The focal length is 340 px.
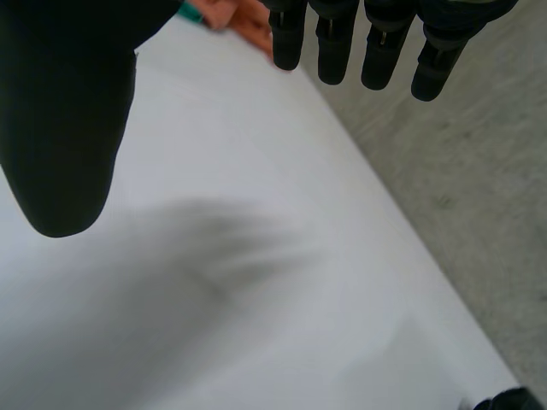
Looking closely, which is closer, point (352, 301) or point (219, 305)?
point (219, 305)

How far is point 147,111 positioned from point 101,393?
22.1 cm

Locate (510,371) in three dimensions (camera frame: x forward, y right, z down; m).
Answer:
(0.535, 0.385, 0.273)

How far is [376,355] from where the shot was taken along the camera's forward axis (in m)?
0.30

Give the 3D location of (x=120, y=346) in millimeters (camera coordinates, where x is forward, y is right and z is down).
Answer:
(166, -75, 72)

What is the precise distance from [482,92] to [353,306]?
18.15 inches

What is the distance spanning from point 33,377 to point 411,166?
24.86 inches

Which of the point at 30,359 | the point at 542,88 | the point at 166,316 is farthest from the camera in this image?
the point at 542,88

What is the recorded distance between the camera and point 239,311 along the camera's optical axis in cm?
23.0

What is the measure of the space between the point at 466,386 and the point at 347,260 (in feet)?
0.69

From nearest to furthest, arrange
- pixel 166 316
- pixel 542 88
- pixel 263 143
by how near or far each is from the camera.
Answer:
pixel 166 316, pixel 263 143, pixel 542 88

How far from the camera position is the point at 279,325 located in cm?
24.7

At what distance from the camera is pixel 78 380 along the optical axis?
0.15 meters

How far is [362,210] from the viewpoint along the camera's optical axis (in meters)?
0.50

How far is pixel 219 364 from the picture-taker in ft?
0.65

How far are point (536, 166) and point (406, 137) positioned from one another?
208mm

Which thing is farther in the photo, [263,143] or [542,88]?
[542,88]

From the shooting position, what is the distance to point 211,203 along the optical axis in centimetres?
27.6

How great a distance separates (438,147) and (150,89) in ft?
1.66

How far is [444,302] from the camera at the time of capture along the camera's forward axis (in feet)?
1.68

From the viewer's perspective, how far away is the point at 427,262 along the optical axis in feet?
1.86

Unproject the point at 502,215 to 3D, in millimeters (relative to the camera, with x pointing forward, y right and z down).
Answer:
(543, 379, 22)
